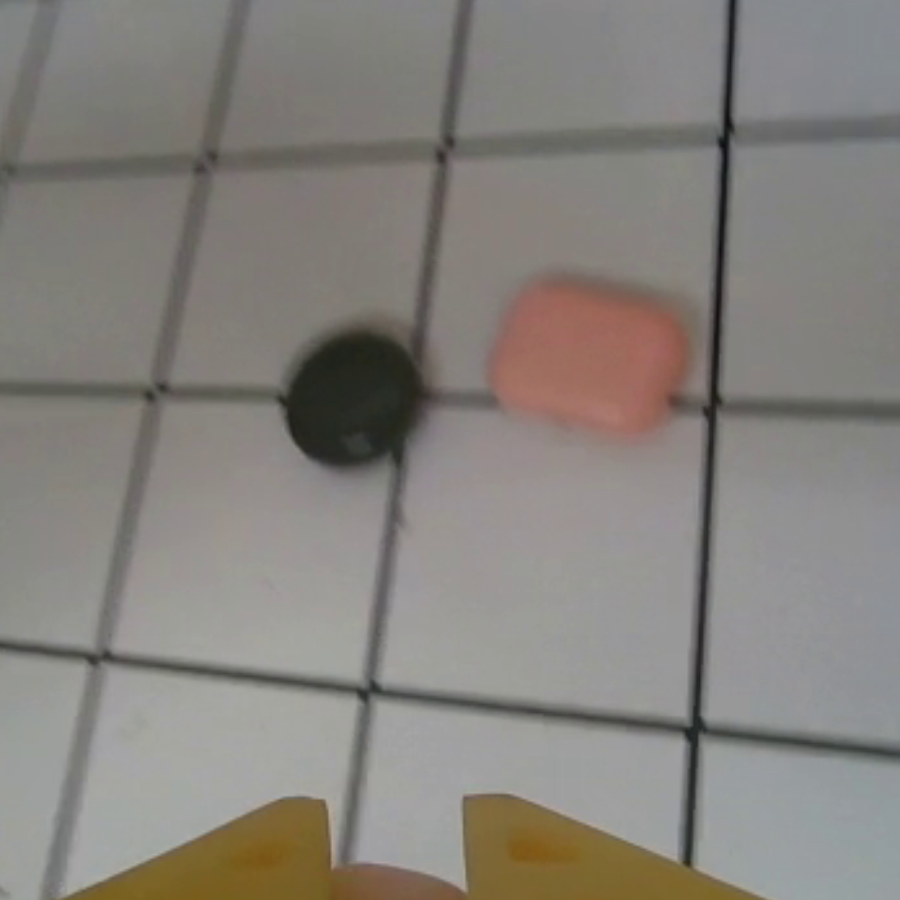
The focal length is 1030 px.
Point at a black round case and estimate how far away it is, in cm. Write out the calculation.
Position in the image: (355, 399)
Edge pixels: (287, 431), (414, 368)
Span in the image = √((414 - 287)² + (431 - 368)²) = 142 px
Real span ≈ 4.7 cm
Distance = focal length · real span / span in the image = 1030 · 4.7 / 142 = 34.1 cm
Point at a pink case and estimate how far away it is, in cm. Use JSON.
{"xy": [590, 358], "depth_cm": 31.7}
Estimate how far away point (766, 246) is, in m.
0.333
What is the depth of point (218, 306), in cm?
38.9
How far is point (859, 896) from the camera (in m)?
0.270
